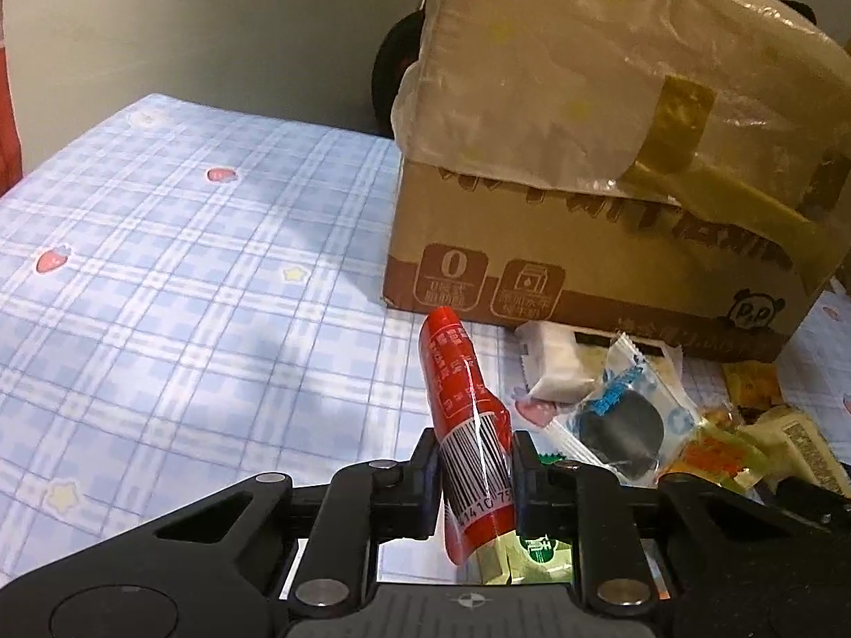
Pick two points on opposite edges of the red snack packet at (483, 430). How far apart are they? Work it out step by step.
Real size ≈ 2.0 cm
Edge pixels: (436, 437), (510, 427)
Apparent size = √((510 − 436)² + (437 − 427)²) = 75 px
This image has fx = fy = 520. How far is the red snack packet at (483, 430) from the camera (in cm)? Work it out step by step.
Depth = focal length × real size / apparent size = 520 × 2.0 / 75 = 13.9 cm
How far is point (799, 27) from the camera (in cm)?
17.9
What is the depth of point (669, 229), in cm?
26.1
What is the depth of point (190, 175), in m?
0.359
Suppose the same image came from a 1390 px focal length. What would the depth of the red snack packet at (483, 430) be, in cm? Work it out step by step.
Depth = focal length × real size / apparent size = 1390 × 2.0 / 75 = 37.1 cm
